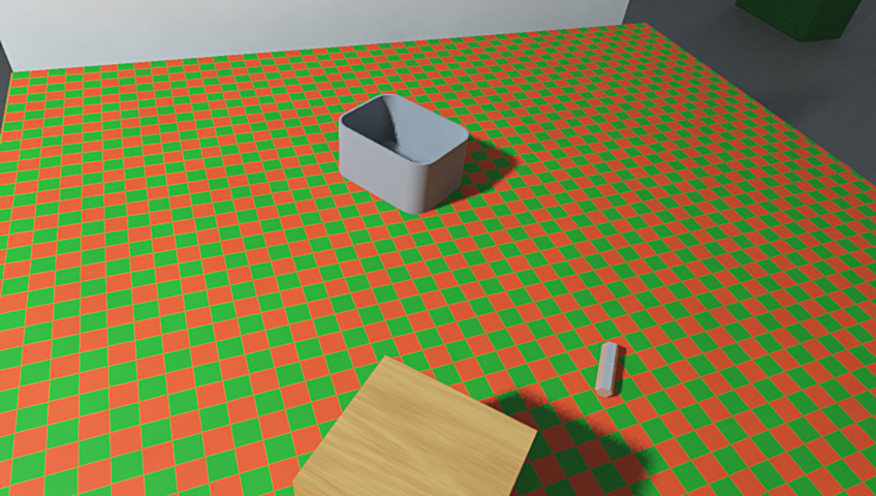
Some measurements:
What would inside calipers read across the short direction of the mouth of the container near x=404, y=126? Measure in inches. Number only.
2.3
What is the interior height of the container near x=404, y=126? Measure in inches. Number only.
1.6
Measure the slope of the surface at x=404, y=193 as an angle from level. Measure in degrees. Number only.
90
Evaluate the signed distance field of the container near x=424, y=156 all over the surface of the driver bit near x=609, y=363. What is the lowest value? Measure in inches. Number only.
5.9
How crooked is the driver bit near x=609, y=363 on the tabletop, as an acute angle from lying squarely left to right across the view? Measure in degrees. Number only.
72
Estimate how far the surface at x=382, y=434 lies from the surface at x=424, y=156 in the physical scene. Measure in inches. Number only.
11.1
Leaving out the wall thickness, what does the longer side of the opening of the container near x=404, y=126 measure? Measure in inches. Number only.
3.1
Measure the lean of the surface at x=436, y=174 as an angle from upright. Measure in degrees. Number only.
0
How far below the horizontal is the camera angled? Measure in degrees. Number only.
43
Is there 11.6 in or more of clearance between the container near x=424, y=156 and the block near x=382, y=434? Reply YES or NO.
NO
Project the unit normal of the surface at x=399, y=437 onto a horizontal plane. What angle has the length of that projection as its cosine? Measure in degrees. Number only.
90
